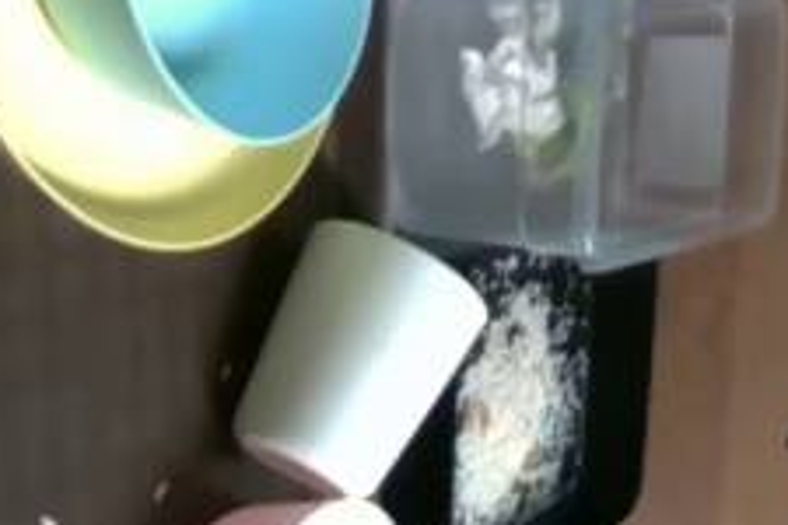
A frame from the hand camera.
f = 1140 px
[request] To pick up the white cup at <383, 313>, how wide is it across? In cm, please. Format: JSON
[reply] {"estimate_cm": 6.4}
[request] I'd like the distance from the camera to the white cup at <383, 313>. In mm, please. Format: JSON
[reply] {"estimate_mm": 407}
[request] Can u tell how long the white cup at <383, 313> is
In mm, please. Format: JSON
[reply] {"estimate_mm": 93}
